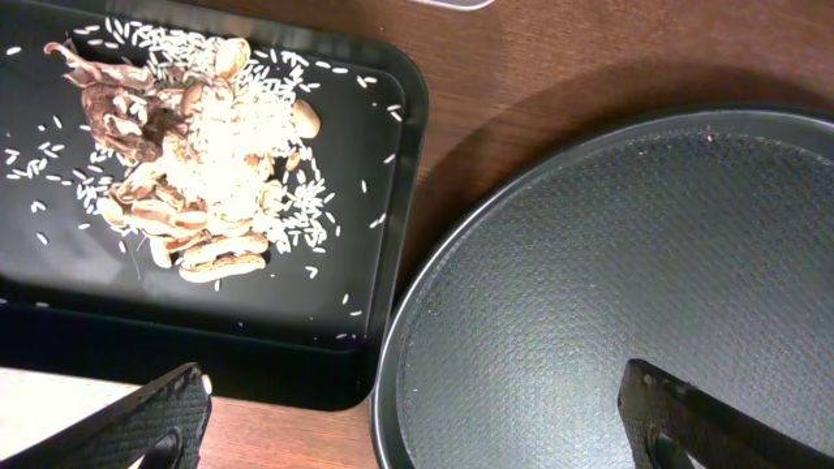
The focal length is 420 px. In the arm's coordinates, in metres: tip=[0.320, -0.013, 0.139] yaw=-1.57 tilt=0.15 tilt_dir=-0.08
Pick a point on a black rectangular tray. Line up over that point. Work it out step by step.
Black rectangular tray: pixel (378, 261)
Where the gripper would land: (413, 216)
Offset right in the image ≈ -0.020 m
Offset up in the image ≈ -0.026 m
Image right, in the arm's axes = (cos(yaw), sin(yaw)) = (cos(-1.57), sin(-1.57)) = (0.001, -1.000)
Image up, in the arm's axes = (-sin(yaw), cos(yaw)) = (1.000, 0.001)
Move = offset right * image right + offset up * image up = -0.020 * (0.001, -1.000) + (-0.026) * (1.000, 0.001) = (-0.026, 0.020) m
Goal = tip + move = (0.320, -0.013) + (-0.026, 0.020) = (0.294, 0.007) m
Distance to move = sqrt((-0.026)^2 + 0.020^2) = 0.033 m
Lined up to begin with (within 0.02 m)? 0.033 >= 0.02, so no
